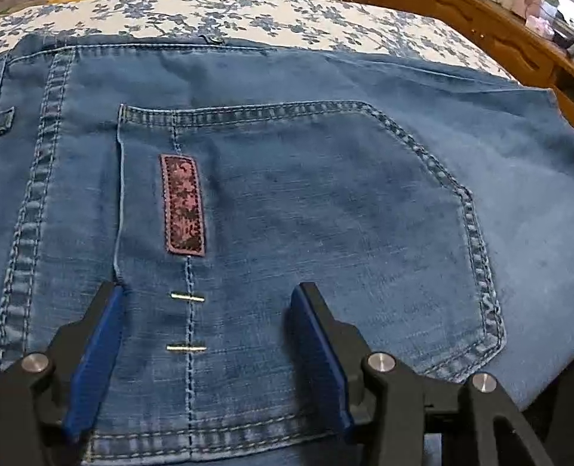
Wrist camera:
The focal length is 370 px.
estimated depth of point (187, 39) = 189 mm
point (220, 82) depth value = 179 mm
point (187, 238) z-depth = 133 mm
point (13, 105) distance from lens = 134 mm
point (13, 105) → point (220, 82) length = 109 mm
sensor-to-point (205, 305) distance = 118 mm
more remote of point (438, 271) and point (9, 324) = Point (438, 271)
